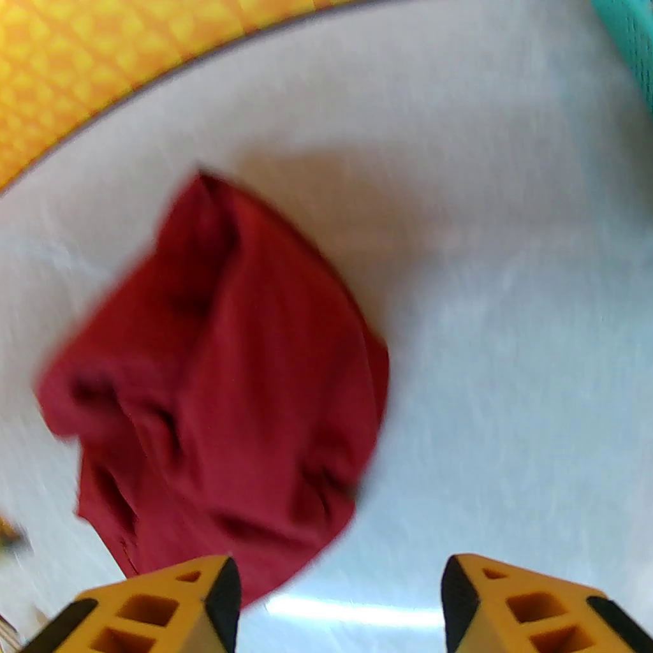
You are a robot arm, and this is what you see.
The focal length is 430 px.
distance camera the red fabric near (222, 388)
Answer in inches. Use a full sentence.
The red fabric sits 6.3 inches from the camera.
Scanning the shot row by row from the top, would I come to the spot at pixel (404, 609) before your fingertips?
No.
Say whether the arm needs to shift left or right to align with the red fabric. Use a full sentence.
To reach the red fabric, the hand has to go left.
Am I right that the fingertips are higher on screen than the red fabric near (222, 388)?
No.
